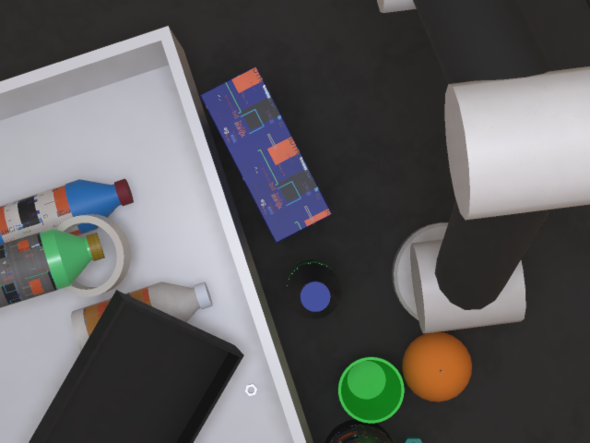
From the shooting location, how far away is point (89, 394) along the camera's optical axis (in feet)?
4.134

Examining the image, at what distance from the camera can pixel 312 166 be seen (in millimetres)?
1401

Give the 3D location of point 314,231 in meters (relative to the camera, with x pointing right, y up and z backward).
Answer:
(0.024, -0.012, -1.401)

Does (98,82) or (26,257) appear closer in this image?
(26,257)

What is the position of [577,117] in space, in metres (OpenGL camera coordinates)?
(0.186, 0.068, -0.764)

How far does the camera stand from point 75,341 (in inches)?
55.02

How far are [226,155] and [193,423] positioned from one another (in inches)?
12.66

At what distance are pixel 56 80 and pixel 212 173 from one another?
0.203 m

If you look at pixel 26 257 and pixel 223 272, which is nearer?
pixel 26 257

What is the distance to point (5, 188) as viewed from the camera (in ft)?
4.586

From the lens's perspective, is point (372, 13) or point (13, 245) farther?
point (372, 13)

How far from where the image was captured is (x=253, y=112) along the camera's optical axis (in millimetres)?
1171

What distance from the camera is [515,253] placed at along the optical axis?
3.182ft

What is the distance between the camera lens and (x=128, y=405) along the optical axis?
1282mm

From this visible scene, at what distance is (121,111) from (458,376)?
0.508 meters

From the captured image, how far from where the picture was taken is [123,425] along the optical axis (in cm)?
128.6

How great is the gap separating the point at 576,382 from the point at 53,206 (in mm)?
656
